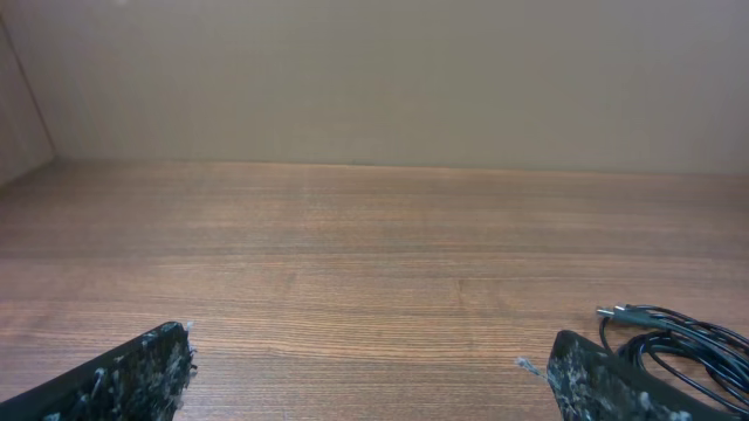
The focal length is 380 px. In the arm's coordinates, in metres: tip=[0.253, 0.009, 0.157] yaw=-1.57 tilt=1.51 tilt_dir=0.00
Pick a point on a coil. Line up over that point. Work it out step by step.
Coil: pixel (678, 344)
Going straight down, the gripper lands: below the picture
Error right in the picture: about 0.245 m
Error up in the picture: about 0.143 m
Picture right, in the arm's axes = (cos(yaw), sin(yaw)) = (cos(-1.57), sin(-1.57)) = (0.001, -1.000)
Picture up, in the arm's axes = (-sin(yaw), cos(yaw)) = (1.000, 0.001)
Move = error right * picture right + error up * picture up = 0.245 * (0.001, -1.000) + 0.143 * (1.000, 0.001) = (0.143, -0.245) m
Goal = tip + move = (0.253, 0.009) + (0.143, -0.245) = (0.396, -0.236) m
Distance to move = sqrt(0.143^2 + (-0.245)^2) = 0.284 m
Lined up before moving (within 0.02 m)? 0.284 >= 0.02, so no
